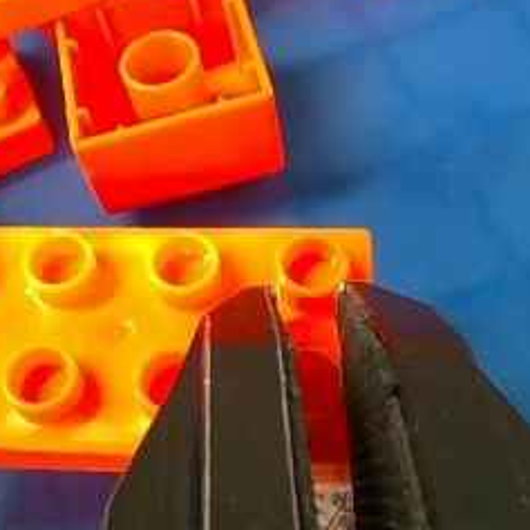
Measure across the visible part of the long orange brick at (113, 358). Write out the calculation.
Actual span ~ 3.1 cm
Endpoints: (112, 470), (115, 229)
Apparent span = sqrt((115 - 112)**2 + (470 - 229)**2) = 241 px
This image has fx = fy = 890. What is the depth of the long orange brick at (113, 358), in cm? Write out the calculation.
Distance from the camera = focal length * actual span / apparent span = 890 * 3.1 / 241 = 11.4 cm
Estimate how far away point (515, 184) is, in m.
0.137
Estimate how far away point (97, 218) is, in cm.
15.0
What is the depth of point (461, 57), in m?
0.154
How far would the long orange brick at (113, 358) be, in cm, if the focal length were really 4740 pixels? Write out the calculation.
Distance from the camera = focal length * actual span / apparent span = 4740 * 3.1 / 241 = 61.0 cm
